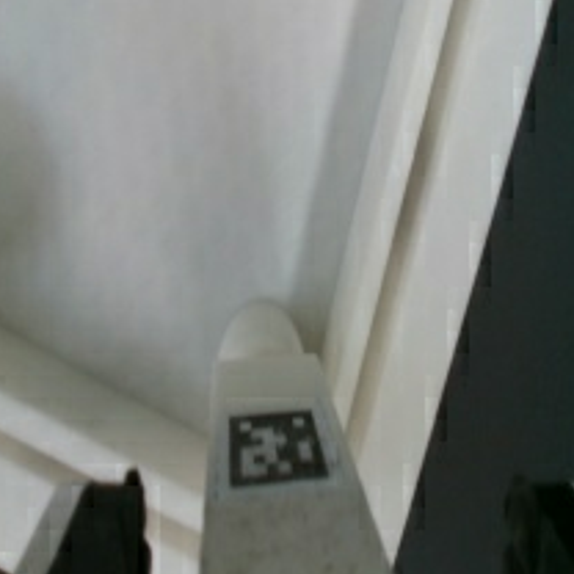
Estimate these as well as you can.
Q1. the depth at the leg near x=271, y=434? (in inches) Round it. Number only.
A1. 4

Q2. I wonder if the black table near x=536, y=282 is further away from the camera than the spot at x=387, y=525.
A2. Yes.

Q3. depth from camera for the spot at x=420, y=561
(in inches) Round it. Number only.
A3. 7

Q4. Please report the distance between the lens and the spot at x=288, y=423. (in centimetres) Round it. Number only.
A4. 10

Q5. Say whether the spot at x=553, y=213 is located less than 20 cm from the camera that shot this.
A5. Yes.

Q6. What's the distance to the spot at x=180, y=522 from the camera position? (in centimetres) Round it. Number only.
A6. 14

